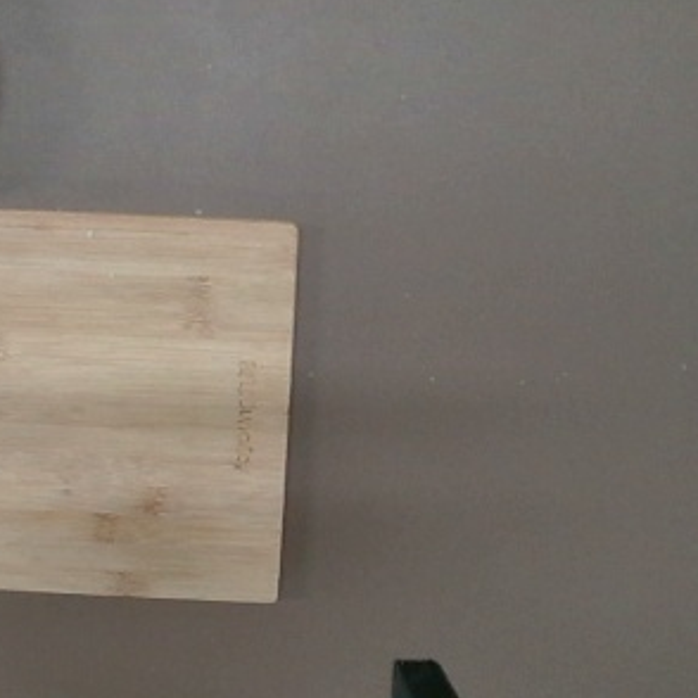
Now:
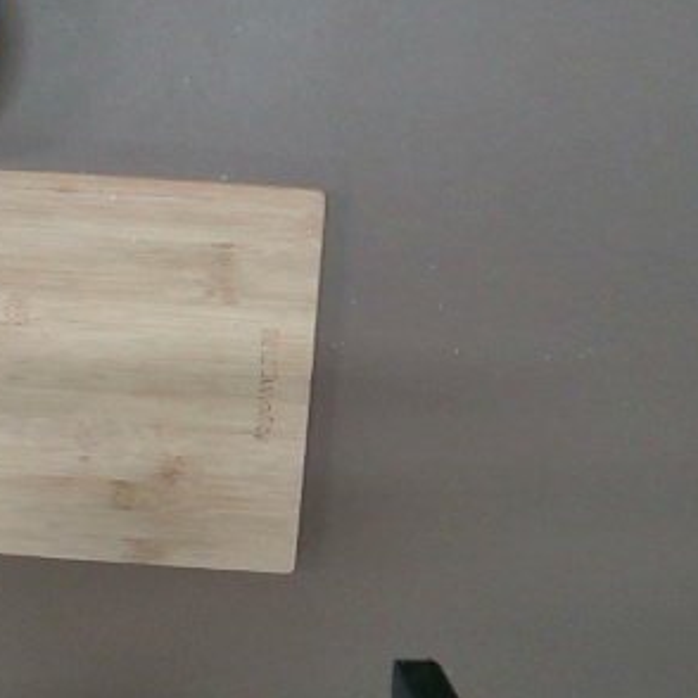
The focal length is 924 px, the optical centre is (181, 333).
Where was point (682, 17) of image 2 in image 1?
[642, 48]
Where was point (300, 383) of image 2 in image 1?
[278, 413]
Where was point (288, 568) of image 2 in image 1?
[271, 598]
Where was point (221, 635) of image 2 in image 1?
[207, 666]
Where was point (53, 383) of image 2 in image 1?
[34, 418]
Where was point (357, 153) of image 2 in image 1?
[328, 185]
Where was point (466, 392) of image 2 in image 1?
[443, 419]
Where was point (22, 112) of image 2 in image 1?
out of view
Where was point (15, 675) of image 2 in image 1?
out of view
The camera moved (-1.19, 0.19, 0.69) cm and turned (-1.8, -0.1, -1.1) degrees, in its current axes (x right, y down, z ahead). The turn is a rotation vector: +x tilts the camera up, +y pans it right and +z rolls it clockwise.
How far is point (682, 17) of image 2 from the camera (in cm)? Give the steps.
Match in image 1: (642, 48)
Lens distortion: small
Corrected for the turn = (642, 48) rotated by (1.8, 0.1, 1.1) degrees = (654, 25)
Parallax in x = 654 - 682 = -28 px
Pixels from centre = 654 - 181 = 473 px
Depth = (focal length * move right - pixels from centre * move ahead) / parallax = (924 * (-1.19) - 473 * 0.69) / (-28) = (-1099.56 - 326.37) / (-28) = -1425.93 / (-28) = 50.9 cm
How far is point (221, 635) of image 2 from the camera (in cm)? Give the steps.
Match in image 1: (207, 666)
Lens distortion: small
Corrected for the turn = (207, 666) rotated by (1.8, 0.1, 1.1) degrees = (202, 634)
Parallax in x = 202 - 221 = -19 px
Pixels from centre = 202 - 181 = 21 px
Depth = (focal length * move right - pixels from centre * move ahead) / parallax = (924 * (-1.19) - 21 * 0.69) / (-19) = (-1099.56 - 14.49) / (-19) = -1114.05 / (-19) = 58.6 cm
